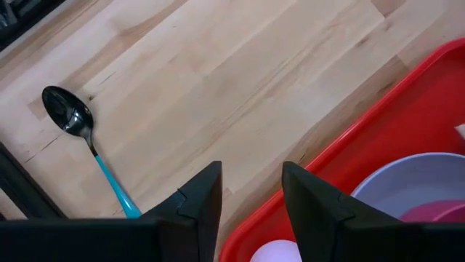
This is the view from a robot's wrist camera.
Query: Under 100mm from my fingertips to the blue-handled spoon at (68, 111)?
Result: no
